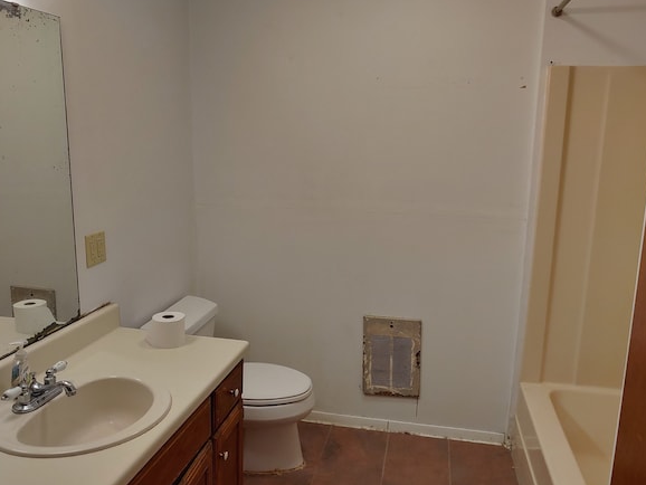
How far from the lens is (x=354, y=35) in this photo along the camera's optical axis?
2540 millimetres

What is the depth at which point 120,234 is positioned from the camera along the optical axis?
217 centimetres

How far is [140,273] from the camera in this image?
233cm

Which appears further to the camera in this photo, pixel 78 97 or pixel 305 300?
pixel 305 300

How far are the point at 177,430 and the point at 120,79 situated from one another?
4.49 ft

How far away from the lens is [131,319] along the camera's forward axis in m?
2.27

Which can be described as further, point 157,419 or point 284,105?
point 284,105

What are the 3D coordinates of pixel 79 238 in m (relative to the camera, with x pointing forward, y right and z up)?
(1.92, -0.86, 0.01)

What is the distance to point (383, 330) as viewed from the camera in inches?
109

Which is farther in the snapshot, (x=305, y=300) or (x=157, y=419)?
(x=305, y=300)

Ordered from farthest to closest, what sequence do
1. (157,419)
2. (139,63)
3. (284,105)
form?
(284,105)
(139,63)
(157,419)

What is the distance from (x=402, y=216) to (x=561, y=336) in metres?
0.93

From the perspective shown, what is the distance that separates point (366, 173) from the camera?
264cm

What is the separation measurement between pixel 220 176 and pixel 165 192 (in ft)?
1.14

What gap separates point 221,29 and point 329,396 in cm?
195

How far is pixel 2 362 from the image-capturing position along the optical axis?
1.55m

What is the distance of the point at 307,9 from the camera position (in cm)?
255

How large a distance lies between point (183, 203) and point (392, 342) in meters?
1.26

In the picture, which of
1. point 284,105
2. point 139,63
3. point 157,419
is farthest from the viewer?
point 284,105

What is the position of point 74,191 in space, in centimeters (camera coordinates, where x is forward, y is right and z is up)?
(188, -86, 18)

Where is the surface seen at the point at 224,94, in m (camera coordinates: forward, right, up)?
(2.71, -0.49, 0.74)

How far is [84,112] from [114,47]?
0.32 meters

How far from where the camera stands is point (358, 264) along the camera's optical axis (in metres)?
2.74
